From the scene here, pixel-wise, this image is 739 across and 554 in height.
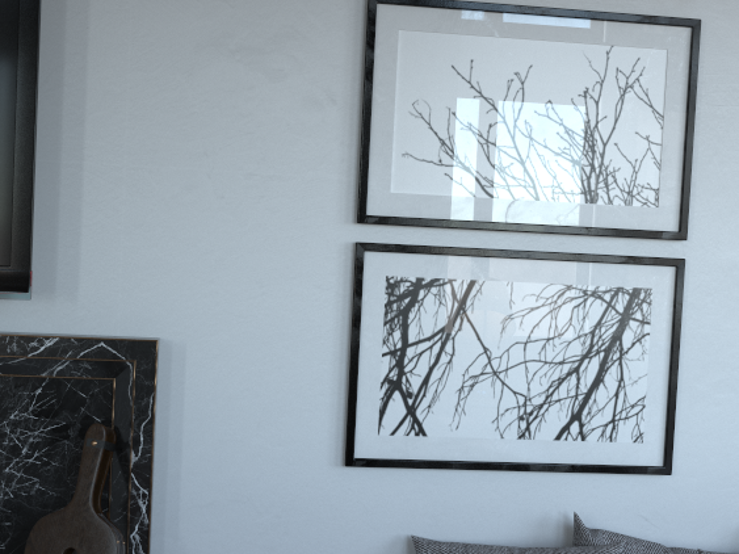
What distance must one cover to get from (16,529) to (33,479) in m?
0.12

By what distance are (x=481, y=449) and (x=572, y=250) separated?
52 centimetres

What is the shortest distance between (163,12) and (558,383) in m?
1.25

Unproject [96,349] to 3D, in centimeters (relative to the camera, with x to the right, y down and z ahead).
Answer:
(-60, 16, 256)

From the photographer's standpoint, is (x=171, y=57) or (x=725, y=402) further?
(x=725, y=402)

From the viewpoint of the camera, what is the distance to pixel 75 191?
2.62 metres

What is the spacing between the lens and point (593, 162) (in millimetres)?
2733

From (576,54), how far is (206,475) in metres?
1.30

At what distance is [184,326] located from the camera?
2.66 metres

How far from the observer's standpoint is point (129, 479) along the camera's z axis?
2.58 metres

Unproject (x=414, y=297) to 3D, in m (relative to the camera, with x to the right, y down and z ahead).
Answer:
(0.10, 0.05, 2.70)

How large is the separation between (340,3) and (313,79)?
18cm

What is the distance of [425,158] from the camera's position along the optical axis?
2.69 metres

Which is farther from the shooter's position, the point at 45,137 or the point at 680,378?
the point at 680,378

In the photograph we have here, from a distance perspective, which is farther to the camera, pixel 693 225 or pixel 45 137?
pixel 693 225

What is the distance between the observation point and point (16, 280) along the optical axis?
8.18ft

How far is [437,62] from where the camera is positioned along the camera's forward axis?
2684mm

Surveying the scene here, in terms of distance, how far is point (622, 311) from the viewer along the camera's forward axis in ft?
9.05

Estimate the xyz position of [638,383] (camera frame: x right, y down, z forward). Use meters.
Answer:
(0.64, 0.26, 2.77)

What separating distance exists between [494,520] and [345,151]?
941mm

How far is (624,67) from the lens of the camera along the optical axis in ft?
8.97
